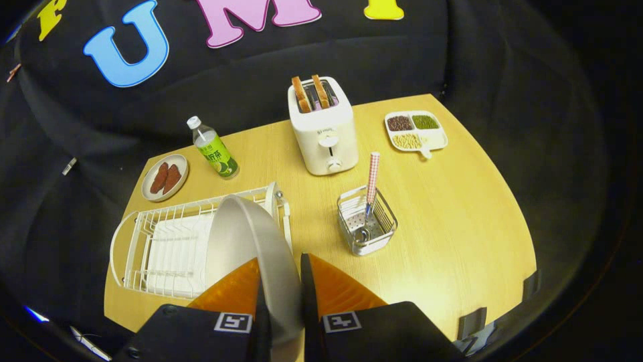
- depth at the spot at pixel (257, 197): 454 millimetres
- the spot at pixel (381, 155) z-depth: 514 millimetres
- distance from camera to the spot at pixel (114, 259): 391 millimetres
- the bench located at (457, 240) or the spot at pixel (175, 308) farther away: the bench located at (457, 240)
